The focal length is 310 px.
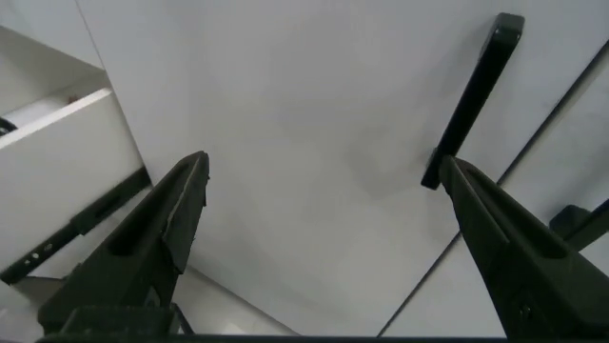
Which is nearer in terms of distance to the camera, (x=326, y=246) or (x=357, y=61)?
(x=357, y=61)

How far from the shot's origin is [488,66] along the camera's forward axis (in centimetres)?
15.9

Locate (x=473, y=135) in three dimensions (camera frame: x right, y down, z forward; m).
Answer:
(0.113, -0.022, 0.202)

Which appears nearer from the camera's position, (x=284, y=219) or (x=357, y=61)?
(x=357, y=61)

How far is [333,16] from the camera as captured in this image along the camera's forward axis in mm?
203

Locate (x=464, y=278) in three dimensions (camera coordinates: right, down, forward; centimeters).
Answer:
(15.1, 10.2, 28.5)

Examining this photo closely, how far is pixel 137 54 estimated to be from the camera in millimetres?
330

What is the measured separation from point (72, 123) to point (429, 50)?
41.2 centimetres

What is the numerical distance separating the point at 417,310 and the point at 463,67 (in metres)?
0.285

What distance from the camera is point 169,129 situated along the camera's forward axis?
397mm

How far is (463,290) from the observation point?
0.965ft

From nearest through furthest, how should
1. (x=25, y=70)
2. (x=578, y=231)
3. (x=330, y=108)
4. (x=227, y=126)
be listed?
(x=578, y=231) → (x=330, y=108) → (x=227, y=126) → (x=25, y=70)

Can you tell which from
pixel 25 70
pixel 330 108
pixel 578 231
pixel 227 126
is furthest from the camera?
pixel 25 70

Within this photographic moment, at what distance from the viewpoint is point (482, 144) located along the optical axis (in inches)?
7.96

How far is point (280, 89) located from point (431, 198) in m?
0.155

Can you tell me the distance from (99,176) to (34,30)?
22.6 cm

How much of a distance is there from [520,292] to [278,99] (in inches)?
8.88

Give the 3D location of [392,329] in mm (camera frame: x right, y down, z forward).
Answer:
(122, 216, 415)

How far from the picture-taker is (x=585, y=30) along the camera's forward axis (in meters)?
0.144

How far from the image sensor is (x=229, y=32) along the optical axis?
0.255 m

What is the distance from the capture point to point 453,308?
31.8cm

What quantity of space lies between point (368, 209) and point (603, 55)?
0.636ft

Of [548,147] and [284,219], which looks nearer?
[548,147]
